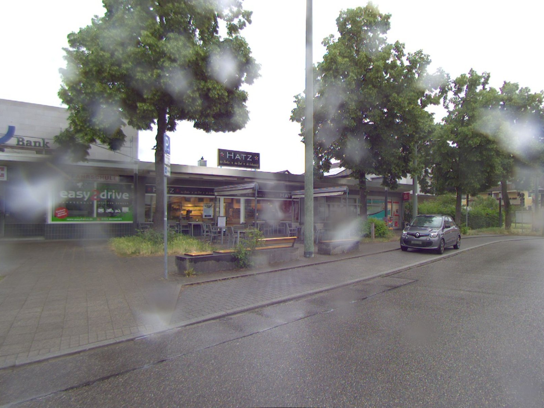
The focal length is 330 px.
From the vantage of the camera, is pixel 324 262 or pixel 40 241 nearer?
pixel 324 262

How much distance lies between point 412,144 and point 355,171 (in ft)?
18.4

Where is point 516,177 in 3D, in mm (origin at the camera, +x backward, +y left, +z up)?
(-29460, -22273, 2308)

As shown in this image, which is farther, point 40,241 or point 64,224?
point 64,224

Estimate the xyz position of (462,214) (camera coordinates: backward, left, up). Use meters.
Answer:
(-32.28, -18.90, -0.94)

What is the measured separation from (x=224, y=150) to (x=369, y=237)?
971cm

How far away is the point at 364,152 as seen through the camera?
62.9 feet

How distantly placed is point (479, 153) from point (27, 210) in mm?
26973

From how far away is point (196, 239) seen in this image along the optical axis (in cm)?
1524

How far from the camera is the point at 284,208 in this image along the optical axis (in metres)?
25.9

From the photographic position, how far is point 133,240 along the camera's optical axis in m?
13.6

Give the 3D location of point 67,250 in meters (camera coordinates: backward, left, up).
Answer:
(-11.94, 7.04, -1.55)

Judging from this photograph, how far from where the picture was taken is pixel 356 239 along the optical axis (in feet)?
53.9

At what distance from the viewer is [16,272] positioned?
833 cm

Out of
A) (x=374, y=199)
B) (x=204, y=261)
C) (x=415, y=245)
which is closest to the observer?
(x=204, y=261)

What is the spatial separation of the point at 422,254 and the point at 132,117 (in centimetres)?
1128

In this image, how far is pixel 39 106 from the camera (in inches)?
655

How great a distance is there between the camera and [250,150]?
21082 millimetres

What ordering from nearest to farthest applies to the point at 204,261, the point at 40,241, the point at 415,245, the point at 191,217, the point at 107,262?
1. the point at 204,261
2. the point at 107,262
3. the point at 415,245
4. the point at 40,241
5. the point at 191,217

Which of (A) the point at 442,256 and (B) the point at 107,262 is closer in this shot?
(B) the point at 107,262

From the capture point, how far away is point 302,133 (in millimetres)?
11687

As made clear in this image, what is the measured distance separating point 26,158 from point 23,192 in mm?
3207

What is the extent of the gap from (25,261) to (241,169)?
12.5m
